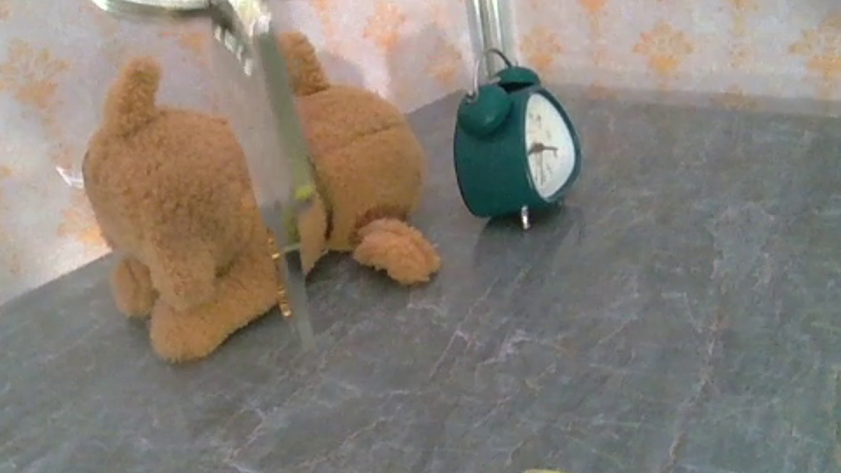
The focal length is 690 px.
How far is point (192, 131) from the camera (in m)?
0.394
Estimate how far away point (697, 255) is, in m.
0.390
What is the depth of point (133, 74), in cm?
38.4
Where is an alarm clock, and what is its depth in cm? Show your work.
Pixel: (515, 142)
Endpoints: (483, 217), (542, 88)
Size in the image = √((542 − 483)² + (217 − 88)²) = 142 px
Physical size ≈ 9.4 cm
Distance from the camera = focal length × physical size / size in the image = 690 × 9.4 / 142 = 45.7 cm
